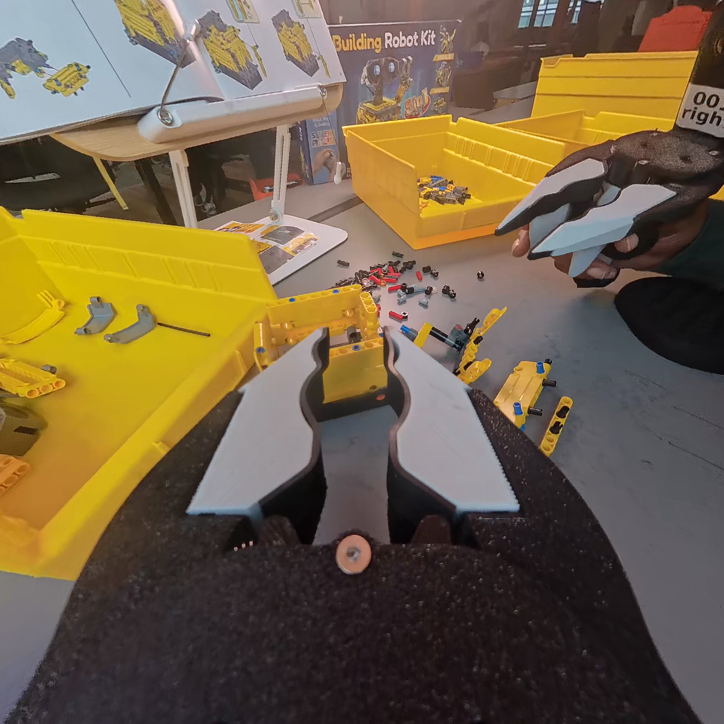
> Give me the depth of pixel (402, 57).
[a] 0.55 m
[b] 0.35 m
[c] 0.23 m
[d] 0.86 m
a
> How far is the grey table at pixel (587, 391) from me, looking through this camera?
[a] 0.24 m
[b] 0.11 m
[c] 0.52 m
a
> Are the camera and the instruction booklet at pixel (117, 47) separated by more than 0.4 m?
[a] No
[b] Yes
a
> Please compute the straight-line distance between the instruction booklet at pixel (117, 47) and pixel (676, 425).
[a] 0.48 m
[b] 0.99 m
a
> How far away from the viewer does the yellow bin at pixel (137, 274) sit?
[a] 0.14 m
[b] 0.29 m
b
> Would you say pixel (589, 92) is behind the half-built yellow model at pixel (321, 309), depth-wise, from the camera's view?
[a] No
[b] Yes
b
> Is it pixel (108, 415) or pixel (709, 552) that's farther from the camera?
[a] pixel (709, 552)
[b] pixel (108, 415)
b
> Distance from camera to pixel (676, 425): does it exceed 0.33 m?
[a] Yes
[b] No
b
